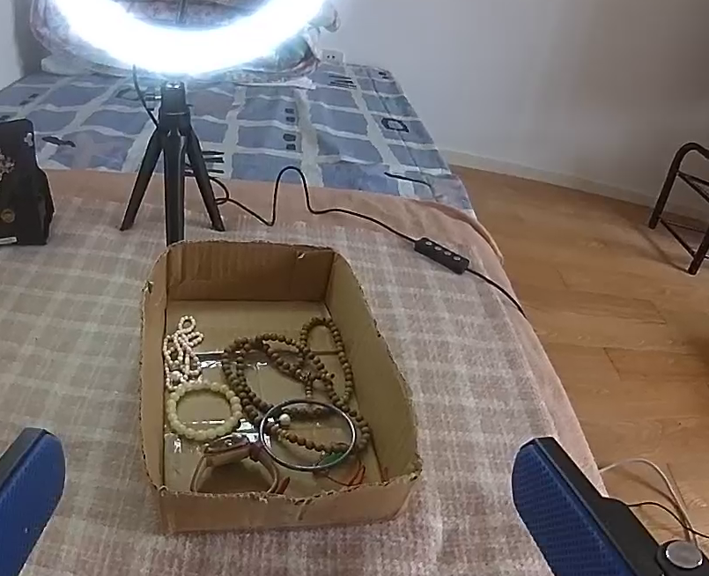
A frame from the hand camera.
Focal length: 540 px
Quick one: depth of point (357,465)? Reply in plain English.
The camera is 37.7 centimeters from point (357,465).

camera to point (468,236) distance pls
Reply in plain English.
Point (468,236) sits about 73.5 centimeters away.

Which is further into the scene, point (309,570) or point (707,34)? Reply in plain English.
The farther one is point (707,34).

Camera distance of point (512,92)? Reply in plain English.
179.8 centimeters.

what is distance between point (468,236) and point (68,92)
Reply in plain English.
It comes to 90.7 centimeters.

